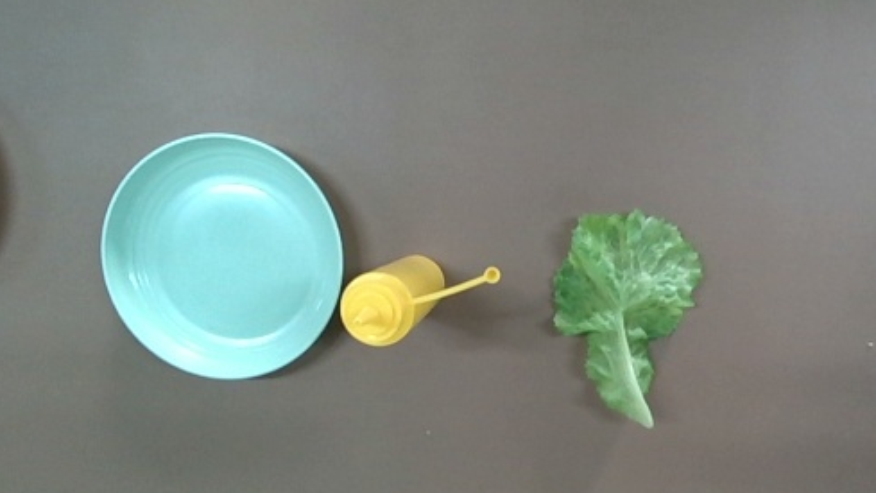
Horizontal direction for moving the mint plate near 223,255 to the bottle? (left/right)
=> right
How must the bottle near 393,303 translate in the camera frame (left/right, up/down, forward/back) to arrive where the lettuce near 627,289 is? Give it in centimetres. Count right and up and forward as positive.
=> [16.3, 0.8, 12.5]
Can you confirm whether the mint plate near 223,255 is narrower than 50 cm?
=> Yep.
